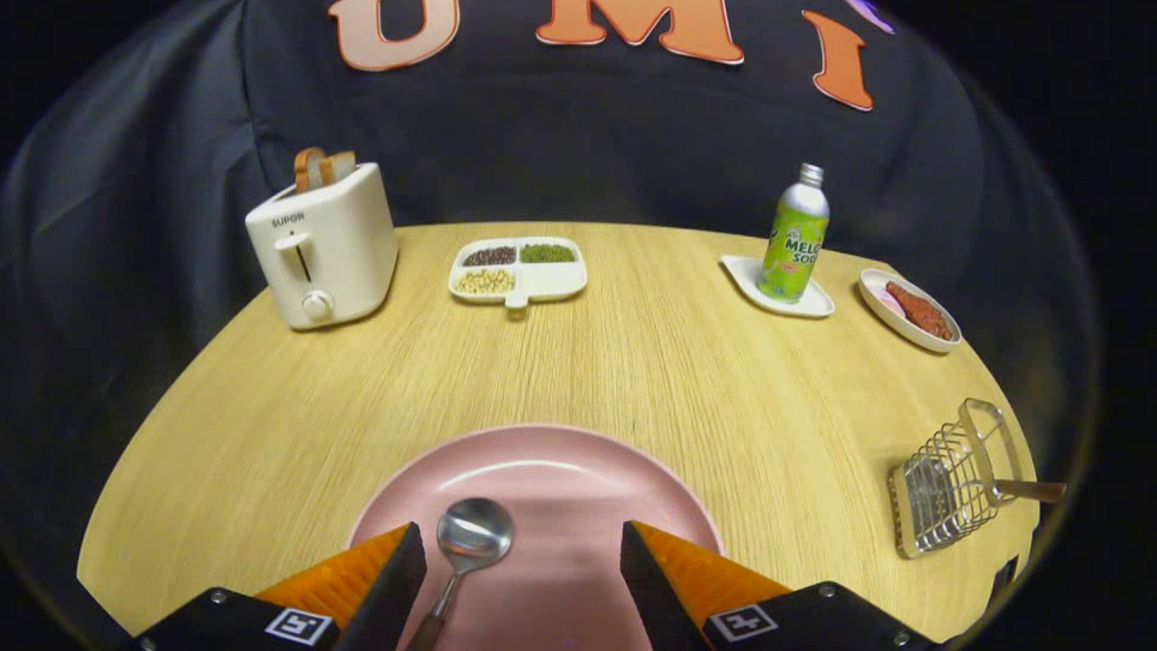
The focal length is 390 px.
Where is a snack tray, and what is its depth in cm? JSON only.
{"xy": [517, 269], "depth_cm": 46.6}
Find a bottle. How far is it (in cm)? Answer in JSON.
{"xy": [792, 236], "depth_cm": 34.8}
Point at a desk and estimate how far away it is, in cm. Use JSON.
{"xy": [250, 455], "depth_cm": 27.5}
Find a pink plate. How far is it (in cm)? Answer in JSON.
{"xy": [574, 489], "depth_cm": 23.6}
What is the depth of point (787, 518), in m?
0.209
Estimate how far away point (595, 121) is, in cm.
55.0
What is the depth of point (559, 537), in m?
0.213
